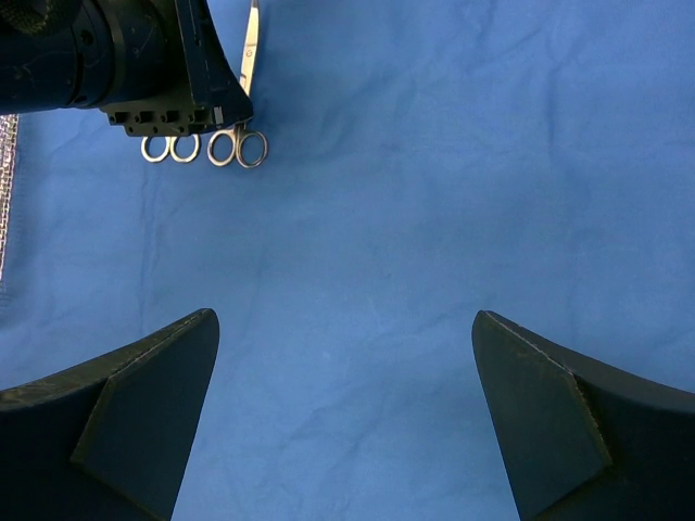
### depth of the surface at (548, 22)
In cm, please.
28.7cm

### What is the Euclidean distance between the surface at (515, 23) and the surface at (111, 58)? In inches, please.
10.0in

